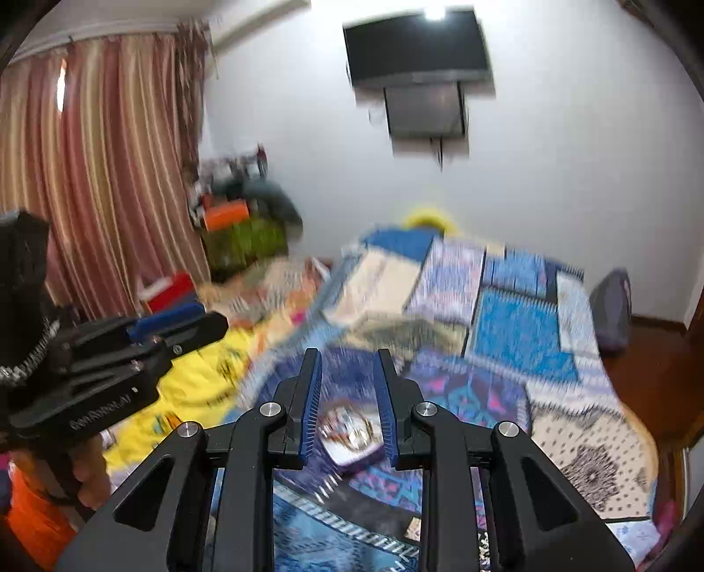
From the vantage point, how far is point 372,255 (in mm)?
772

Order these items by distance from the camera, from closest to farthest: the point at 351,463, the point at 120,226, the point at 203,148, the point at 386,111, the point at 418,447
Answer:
1. the point at 418,447
2. the point at 351,463
3. the point at 386,111
4. the point at 120,226
5. the point at 203,148

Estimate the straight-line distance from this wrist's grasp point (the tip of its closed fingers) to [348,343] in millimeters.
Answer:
349

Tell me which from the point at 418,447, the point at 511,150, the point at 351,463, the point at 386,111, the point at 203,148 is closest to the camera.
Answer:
the point at 418,447

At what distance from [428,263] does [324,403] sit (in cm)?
54.3

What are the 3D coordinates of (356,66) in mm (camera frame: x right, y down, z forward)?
(69, -1206, 1089)

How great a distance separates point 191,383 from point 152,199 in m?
1.596

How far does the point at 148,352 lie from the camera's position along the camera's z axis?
104mm

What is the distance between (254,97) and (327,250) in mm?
1266

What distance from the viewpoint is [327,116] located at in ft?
4.551

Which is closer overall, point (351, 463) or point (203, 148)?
point (351, 463)

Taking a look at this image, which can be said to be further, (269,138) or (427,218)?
(269,138)

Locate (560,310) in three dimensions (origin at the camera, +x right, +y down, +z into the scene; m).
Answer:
(0.560, 0.051, 0.534)

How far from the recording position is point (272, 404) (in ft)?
0.259

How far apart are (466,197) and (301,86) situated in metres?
1.208

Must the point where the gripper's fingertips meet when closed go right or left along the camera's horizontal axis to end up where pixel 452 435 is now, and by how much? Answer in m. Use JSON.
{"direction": "right", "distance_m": 0.030}

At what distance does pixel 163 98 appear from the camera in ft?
4.310

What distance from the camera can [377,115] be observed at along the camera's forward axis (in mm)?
1265

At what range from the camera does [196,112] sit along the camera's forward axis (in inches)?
63.08

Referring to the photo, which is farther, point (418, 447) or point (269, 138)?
point (269, 138)

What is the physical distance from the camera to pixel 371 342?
0.478 metres

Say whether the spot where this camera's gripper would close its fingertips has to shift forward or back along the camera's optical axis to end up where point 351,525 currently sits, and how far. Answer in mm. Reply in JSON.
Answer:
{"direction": "forward", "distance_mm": 83}

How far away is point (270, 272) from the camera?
4.040ft

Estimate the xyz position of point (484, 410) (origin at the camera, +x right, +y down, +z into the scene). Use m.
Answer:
(0.191, 0.162, 0.307)

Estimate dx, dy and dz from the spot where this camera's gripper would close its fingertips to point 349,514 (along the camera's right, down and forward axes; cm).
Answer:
(0.5, 20.9, 9.6)

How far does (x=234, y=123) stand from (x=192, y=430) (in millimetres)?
2235

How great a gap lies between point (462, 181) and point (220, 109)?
1886mm
